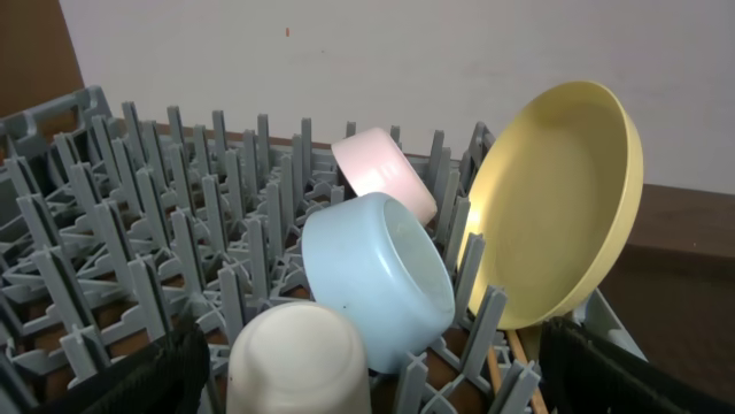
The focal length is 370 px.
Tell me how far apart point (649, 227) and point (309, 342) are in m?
0.514

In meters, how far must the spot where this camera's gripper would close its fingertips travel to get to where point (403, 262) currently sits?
0.114

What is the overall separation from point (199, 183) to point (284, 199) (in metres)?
0.136

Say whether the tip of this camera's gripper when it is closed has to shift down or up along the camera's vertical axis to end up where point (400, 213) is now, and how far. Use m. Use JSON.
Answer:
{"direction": "up", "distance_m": 0.030}

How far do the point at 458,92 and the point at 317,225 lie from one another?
0.415 m

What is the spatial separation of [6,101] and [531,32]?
0.731 metres

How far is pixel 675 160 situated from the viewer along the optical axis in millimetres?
579

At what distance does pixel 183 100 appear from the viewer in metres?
0.607

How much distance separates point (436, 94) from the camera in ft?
1.854

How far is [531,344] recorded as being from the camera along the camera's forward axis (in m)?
0.269

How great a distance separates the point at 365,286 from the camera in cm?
19.9

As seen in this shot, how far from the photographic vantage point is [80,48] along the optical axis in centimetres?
58.0

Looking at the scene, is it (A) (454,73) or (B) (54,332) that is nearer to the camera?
(B) (54,332)

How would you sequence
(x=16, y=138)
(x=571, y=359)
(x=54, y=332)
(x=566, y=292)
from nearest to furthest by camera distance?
(x=571, y=359) → (x=566, y=292) → (x=54, y=332) → (x=16, y=138)

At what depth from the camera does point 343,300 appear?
0.655 feet

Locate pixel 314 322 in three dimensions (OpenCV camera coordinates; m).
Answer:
(-0.025, 0.050, 0.164)

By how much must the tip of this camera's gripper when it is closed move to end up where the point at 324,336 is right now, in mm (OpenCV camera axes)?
(-19, 21, 64)

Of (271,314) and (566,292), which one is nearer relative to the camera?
(271,314)

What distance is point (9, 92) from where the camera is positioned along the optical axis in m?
0.512

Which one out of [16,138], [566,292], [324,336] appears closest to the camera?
[324,336]

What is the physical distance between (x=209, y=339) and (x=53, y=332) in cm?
11.1

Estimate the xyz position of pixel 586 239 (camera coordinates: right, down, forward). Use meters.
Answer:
(0.129, 0.019, 0.221)

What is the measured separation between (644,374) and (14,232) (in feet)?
1.582

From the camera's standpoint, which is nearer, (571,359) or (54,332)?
(571,359)

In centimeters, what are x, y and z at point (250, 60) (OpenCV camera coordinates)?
(-18.2, -22.4, 56.5)

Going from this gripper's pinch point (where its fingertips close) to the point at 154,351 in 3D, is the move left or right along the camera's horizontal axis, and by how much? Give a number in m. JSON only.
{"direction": "left", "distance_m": 0.044}

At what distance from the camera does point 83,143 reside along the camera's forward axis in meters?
0.438
